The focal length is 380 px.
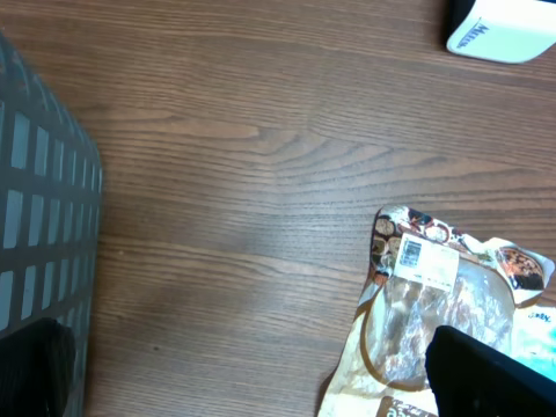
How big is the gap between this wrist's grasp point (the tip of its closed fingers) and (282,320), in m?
0.269

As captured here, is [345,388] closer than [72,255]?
No

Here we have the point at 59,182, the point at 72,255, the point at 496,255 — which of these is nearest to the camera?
the point at 59,182

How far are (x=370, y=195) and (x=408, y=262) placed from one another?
0.071 meters

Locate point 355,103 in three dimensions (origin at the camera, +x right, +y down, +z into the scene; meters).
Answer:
(0.075, -0.103, 0.376)

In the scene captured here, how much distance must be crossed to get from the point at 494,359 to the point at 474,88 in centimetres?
38.0

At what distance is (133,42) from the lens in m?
0.354

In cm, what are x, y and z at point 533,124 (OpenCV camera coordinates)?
(25.5, -8.4, 39.7)

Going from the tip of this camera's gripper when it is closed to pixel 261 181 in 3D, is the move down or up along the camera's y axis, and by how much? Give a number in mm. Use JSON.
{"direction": "up", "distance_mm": 60}

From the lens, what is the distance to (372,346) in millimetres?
360

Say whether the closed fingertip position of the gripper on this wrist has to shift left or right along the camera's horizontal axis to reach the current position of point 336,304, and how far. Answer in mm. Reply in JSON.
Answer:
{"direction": "right", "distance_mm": 63}

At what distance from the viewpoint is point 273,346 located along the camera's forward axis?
352 mm

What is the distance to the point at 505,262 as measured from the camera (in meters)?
0.375

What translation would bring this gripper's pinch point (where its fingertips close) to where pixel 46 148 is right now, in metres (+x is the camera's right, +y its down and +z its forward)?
(-0.118, -0.067, 0.101)

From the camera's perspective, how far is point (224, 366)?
0.345 metres

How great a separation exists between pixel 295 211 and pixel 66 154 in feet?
0.671

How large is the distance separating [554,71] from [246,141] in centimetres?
32.2

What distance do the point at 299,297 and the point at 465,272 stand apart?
0.147 m

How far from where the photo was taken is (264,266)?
13.98 inches

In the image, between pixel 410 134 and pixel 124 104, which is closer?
pixel 124 104

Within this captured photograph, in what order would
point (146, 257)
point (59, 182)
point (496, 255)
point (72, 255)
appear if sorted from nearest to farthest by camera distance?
point (59, 182) → point (72, 255) → point (146, 257) → point (496, 255)

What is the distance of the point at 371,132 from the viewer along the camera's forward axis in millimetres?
376

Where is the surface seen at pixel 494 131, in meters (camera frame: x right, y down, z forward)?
(0.214, -0.077, 0.391)

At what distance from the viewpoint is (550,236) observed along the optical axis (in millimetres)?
391

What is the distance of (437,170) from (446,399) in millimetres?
324

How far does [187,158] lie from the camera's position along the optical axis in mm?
353

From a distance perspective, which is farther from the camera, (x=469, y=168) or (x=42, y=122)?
(x=469, y=168)
